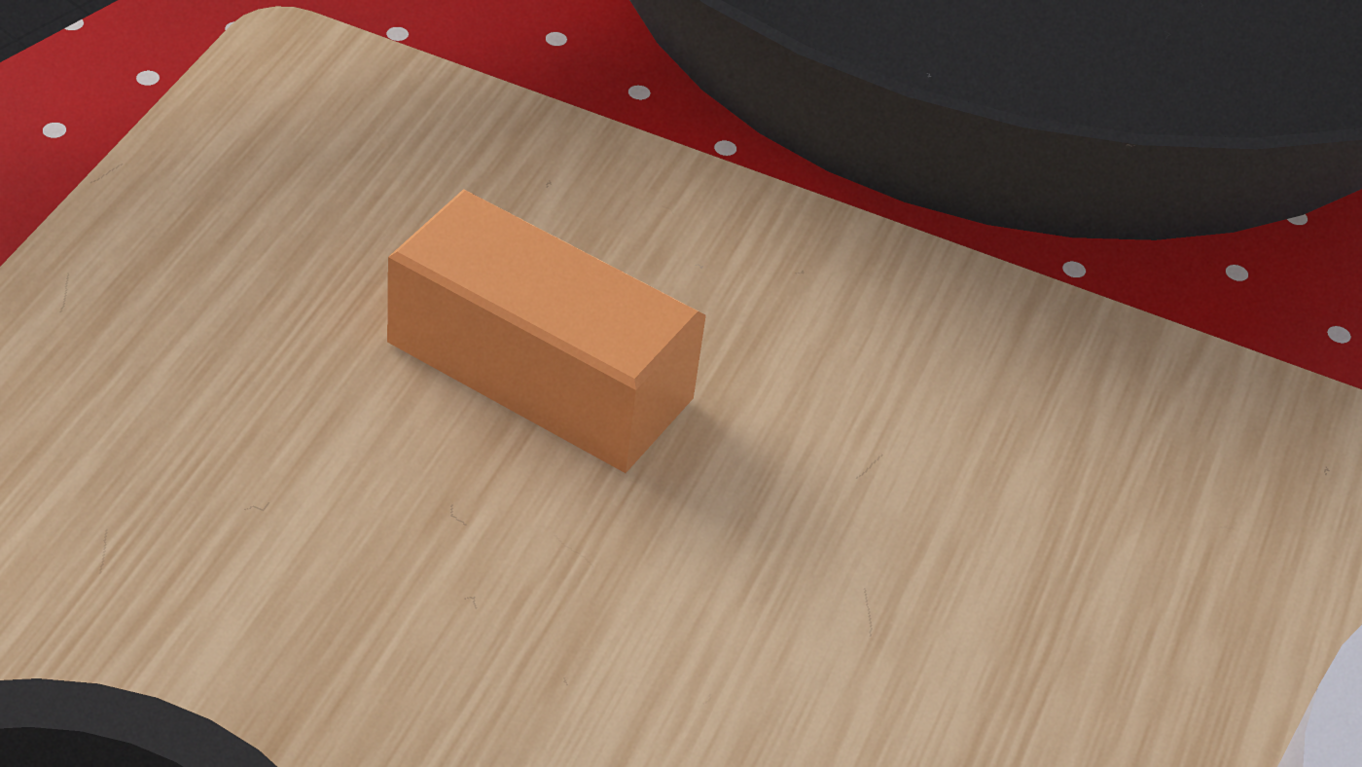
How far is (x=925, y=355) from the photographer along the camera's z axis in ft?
1.409

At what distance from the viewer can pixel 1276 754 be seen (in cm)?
37.6

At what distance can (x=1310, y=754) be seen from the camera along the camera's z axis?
31.7 cm

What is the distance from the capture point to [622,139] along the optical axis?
1.516 ft

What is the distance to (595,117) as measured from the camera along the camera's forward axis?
46.6cm

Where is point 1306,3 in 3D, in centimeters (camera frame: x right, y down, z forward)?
(13.7, -8.3, 51.0)

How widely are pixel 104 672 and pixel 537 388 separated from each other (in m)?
0.087

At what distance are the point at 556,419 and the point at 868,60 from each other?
123mm

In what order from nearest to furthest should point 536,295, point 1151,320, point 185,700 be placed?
point 185,700, point 536,295, point 1151,320

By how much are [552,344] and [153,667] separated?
84 mm

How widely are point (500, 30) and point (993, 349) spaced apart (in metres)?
0.127

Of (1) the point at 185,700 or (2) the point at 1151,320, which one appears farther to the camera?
(2) the point at 1151,320

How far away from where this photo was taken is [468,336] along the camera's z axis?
402 mm

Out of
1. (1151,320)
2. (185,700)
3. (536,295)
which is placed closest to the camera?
(185,700)

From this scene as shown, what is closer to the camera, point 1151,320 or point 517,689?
point 517,689

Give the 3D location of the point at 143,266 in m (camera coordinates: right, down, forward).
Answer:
(-0.098, -0.021, 0.425)

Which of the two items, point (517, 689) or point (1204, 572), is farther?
point (1204, 572)

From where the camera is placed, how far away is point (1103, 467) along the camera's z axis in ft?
1.361

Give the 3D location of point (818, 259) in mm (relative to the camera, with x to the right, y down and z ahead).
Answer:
(26, -24, 444)

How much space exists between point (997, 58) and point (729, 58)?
7.3 cm

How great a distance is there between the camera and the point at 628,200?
0.450m

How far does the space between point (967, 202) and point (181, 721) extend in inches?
8.05

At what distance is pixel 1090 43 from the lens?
0.493 meters
